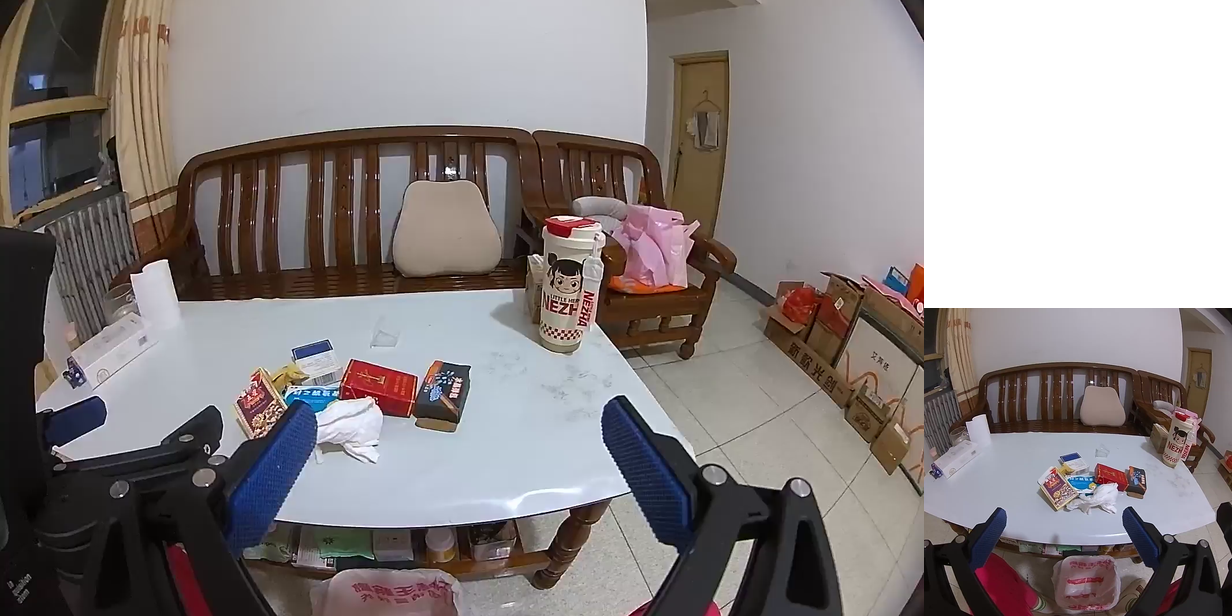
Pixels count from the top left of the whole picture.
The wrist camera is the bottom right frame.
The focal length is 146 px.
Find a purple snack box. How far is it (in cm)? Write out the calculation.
Position in the image: (1058, 488)
Edge pixels: (1045, 495), (1066, 479)
Apparent size = √((1066 − 1045)² + (495 − 479)²) = 26 px
Physical size ≈ 5.9 cm
Distance from the camera = focal length × physical size ÷ apparent size = 146 × 5.9 ÷ 26 = 33.1 cm
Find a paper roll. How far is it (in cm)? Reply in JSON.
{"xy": [979, 430], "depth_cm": 50.7}
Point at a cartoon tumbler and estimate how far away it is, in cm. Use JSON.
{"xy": [1177, 441], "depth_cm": 35.9}
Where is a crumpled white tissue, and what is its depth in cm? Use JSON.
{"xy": [1096, 499], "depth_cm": 27.7}
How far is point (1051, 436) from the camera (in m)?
0.607
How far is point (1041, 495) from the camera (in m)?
0.359
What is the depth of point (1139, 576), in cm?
53.2
